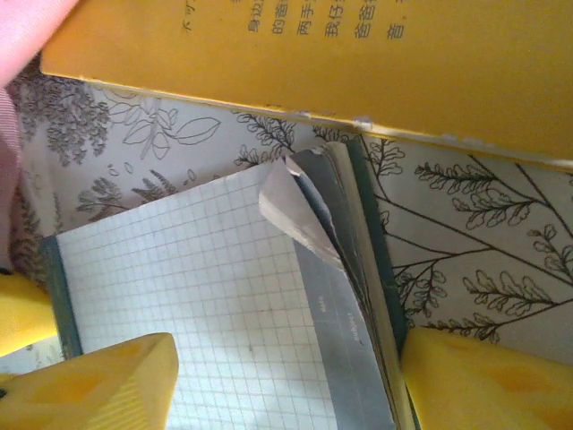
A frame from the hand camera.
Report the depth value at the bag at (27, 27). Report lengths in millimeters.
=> The depth is 116 mm.
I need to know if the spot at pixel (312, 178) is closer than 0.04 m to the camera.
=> Nope.
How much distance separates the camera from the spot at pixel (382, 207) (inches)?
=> Depth: 3.7 in.
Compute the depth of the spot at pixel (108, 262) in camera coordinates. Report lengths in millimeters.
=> That's 132 mm.
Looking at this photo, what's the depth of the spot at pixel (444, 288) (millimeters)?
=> Approximately 88 mm.
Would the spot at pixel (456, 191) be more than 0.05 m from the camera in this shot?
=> Yep.
